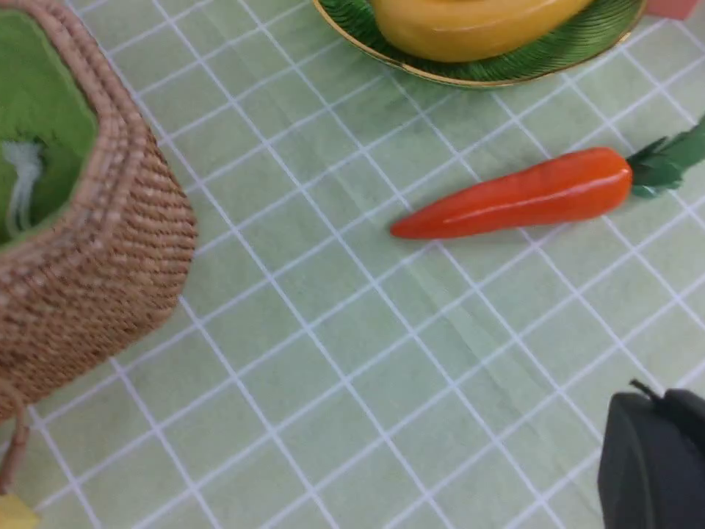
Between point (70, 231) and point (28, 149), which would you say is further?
point (28, 149)

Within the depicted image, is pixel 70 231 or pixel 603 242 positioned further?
pixel 603 242

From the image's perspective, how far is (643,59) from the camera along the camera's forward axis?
0.468m

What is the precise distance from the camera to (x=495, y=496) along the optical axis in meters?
0.359

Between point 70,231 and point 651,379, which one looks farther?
point 651,379

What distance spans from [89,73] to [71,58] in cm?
1.0

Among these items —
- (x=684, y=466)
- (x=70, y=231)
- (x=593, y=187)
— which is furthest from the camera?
(x=593, y=187)

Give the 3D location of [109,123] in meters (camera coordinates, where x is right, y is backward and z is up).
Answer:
(-0.102, -0.288, 0.059)

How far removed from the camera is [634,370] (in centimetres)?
38.5

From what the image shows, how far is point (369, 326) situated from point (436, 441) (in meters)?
0.078

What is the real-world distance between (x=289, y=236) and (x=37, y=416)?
0.173 metres

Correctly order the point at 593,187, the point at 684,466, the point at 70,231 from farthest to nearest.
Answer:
1. the point at 593,187
2. the point at 70,231
3. the point at 684,466

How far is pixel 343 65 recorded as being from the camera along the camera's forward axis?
0.465 meters

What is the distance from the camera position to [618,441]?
0.342 ft

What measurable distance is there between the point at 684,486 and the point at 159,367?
0.343 m

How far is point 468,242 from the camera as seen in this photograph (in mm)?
418

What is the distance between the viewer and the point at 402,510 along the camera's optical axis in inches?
14.05

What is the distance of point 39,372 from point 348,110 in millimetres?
246

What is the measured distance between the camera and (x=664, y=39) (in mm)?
474

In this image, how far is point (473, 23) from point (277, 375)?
0.233m

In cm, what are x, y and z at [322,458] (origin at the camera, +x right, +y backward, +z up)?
(-1.7, -36.8, -10.8)

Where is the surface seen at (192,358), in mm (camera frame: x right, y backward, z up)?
(-93, -391, -54)

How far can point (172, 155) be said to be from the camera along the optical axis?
0.445 m
